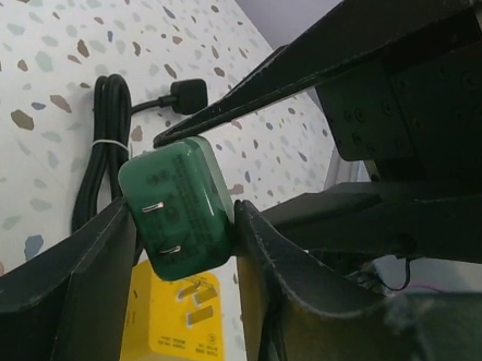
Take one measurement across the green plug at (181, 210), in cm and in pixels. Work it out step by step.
Actual size ≈ 4.0 cm
Edge pixels: (159, 149), (204, 269)
Size in the image = sqrt((204 - 159)^2 + (269 - 149)^2) = 128 px
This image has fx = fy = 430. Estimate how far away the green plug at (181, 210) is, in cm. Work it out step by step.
Depth = focal length * actual size / size in the image = 430 * 4.0 / 128 = 13.4 cm
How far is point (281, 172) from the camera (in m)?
0.554
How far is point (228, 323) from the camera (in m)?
0.367
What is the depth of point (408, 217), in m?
0.131
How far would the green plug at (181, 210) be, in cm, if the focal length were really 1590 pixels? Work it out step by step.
Depth = focal length * actual size / size in the image = 1590 * 4.0 / 128 = 49.7 cm
